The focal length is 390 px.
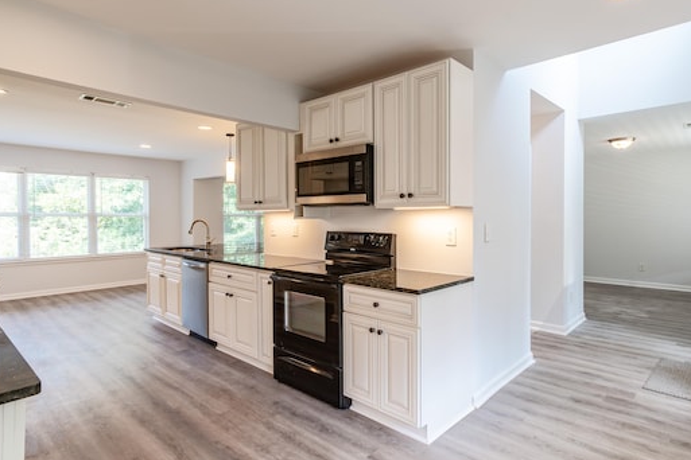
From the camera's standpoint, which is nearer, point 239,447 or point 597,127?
point 239,447

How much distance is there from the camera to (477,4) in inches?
82.5

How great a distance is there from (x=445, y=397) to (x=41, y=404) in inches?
110

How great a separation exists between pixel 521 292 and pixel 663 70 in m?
2.79

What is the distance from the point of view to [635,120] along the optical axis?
4.46 metres

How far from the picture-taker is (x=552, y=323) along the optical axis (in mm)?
4315

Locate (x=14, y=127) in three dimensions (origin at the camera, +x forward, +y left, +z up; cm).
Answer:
(515, 420, 130)

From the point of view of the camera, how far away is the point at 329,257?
3.53 metres

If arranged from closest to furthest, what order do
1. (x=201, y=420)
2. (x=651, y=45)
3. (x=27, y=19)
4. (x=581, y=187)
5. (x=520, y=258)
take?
1. (x=27, y=19)
2. (x=201, y=420)
3. (x=520, y=258)
4. (x=651, y=45)
5. (x=581, y=187)

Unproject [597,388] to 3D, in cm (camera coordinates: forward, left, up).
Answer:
(293, -195, -122)

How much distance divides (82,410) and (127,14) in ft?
8.37

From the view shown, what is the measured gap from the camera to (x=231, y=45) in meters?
2.63

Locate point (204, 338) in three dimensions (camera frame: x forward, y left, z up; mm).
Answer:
(4127, 1467, -1135)

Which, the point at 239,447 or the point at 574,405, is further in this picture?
the point at 574,405

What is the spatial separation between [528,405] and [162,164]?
778 cm

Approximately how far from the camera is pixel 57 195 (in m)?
6.90

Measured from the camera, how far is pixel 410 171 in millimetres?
2656

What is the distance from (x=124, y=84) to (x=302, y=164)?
141cm

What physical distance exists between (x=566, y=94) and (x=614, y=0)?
2.39 metres

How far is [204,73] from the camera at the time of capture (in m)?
2.82

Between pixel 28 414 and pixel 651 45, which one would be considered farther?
pixel 651 45

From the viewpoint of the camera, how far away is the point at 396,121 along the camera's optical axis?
272cm

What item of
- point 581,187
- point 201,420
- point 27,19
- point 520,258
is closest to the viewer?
point 27,19
